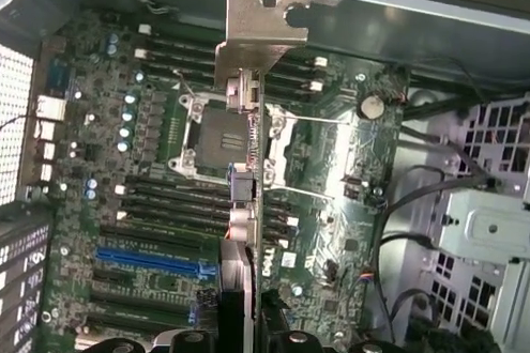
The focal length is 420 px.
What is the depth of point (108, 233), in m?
0.363
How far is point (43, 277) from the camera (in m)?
0.373
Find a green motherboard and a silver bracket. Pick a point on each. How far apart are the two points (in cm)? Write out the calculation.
Green motherboard: pixel (149, 139), depth ≈ 36.1 cm
Silver bracket: pixel (489, 228), depth ≈ 29.3 cm
Offset in the image plane ≈ 25.9 cm
Depth offset = 36.1 - 29.3 = 6.8 cm
Total distance = sqrt(offset in the image plane^2 + depth offset^2) = sqrt(25.9^2 + 6.8^2) = 26.8 cm
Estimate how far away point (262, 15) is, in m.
0.119
